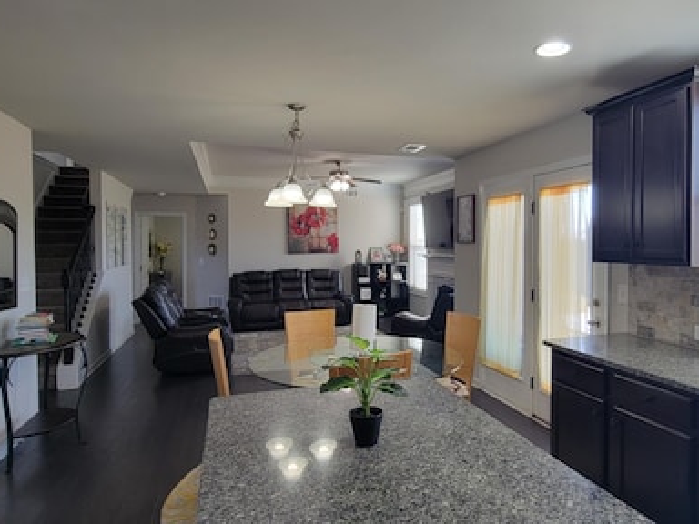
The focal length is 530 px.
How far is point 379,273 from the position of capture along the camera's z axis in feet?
31.2

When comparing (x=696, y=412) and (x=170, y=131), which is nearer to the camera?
(x=696, y=412)

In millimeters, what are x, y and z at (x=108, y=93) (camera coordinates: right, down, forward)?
(-1433, -1017, 3396)

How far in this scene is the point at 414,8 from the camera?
2.10 metres

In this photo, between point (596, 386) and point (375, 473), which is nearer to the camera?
point (375, 473)

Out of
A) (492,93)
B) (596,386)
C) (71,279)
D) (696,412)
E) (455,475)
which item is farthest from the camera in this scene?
(71,279)

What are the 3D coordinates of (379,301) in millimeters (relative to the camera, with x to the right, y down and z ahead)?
(577, 708, 9557)

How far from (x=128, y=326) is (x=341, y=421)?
762 centimetres

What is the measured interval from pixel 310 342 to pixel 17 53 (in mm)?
2396

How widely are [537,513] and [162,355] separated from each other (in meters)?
5.41

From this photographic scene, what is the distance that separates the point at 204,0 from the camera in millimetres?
2127

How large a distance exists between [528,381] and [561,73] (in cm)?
260

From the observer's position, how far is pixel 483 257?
5070 millimetres

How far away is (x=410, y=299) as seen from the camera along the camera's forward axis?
9433 mm

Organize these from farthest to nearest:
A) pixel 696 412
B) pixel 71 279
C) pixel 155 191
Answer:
1. pixel 155 191
2. pixel 71 279
3. pixel 696 412

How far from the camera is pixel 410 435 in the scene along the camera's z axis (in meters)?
1.62

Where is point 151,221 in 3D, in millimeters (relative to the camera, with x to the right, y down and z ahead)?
(-4013, -847, 11530)

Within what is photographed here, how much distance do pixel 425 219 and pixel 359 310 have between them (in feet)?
15.5

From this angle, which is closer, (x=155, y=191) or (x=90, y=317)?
(x=90, y=317)

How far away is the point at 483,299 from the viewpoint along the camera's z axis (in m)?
5.06

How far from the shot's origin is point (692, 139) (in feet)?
7.83

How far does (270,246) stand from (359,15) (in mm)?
7650

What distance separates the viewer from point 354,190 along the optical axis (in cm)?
929
